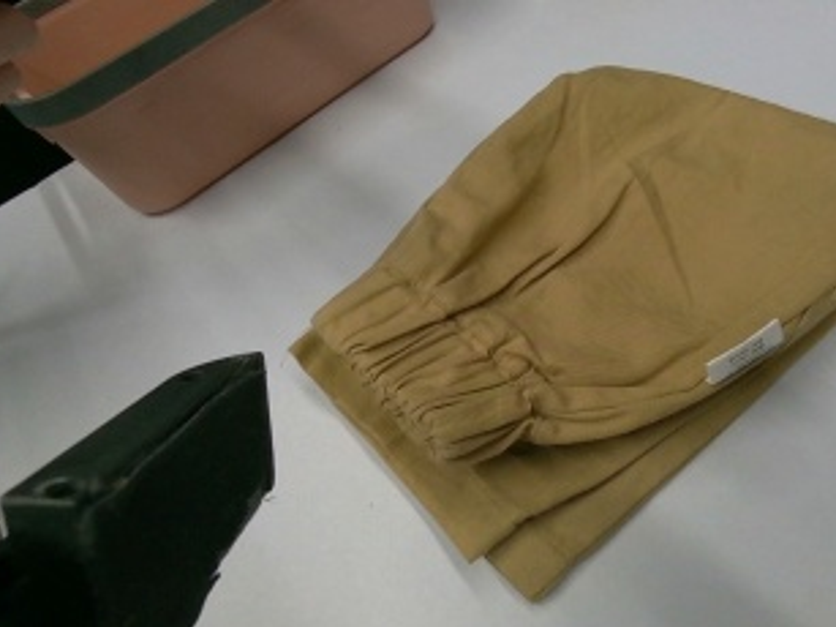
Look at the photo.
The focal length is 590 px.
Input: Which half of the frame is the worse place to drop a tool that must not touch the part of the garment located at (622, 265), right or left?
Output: right
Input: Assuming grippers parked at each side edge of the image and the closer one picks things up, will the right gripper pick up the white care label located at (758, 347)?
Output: yes
